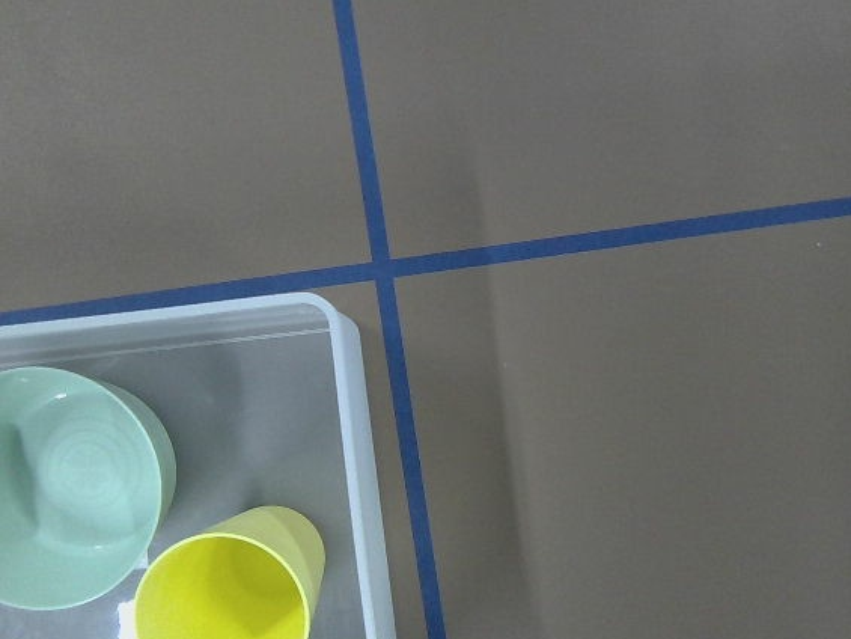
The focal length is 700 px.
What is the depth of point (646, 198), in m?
0.378
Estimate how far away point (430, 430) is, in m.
0.380
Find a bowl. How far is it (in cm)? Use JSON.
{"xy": [74, 487], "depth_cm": 37.8}
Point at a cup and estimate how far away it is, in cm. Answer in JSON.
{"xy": [228, 617], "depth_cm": 35.4}
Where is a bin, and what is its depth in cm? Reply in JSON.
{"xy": [362, 472], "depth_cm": 30.7}
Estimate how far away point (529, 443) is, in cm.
38.1
